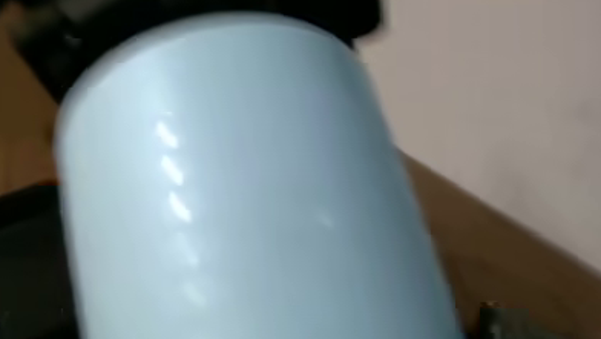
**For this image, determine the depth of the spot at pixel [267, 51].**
3.2 inches.

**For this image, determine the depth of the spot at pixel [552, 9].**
19.4 inches.

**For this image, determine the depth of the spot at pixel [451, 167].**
26.2 inches.

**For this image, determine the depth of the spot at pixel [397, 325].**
3.0 inches.

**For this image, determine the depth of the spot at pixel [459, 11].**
23.2 inches.

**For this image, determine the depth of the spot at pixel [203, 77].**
3.1 inches.

